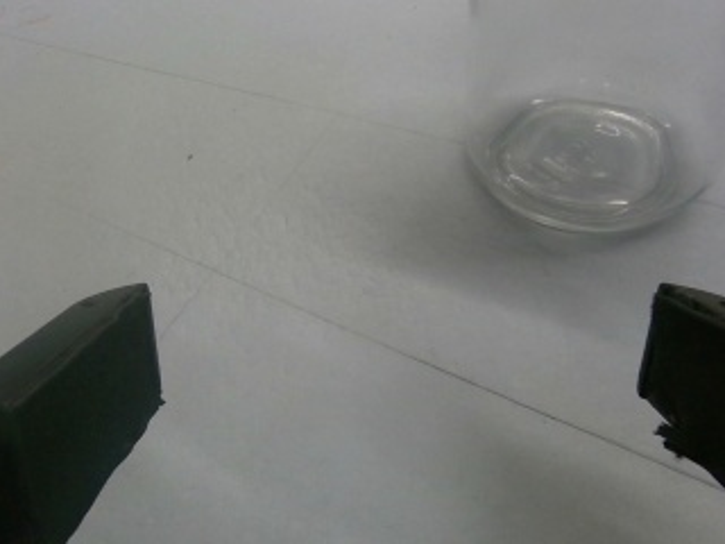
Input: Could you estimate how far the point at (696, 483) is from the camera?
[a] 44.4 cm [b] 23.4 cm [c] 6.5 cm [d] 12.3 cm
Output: d
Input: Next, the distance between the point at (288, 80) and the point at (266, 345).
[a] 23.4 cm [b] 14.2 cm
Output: b
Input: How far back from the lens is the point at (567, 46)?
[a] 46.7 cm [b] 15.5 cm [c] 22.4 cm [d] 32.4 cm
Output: c
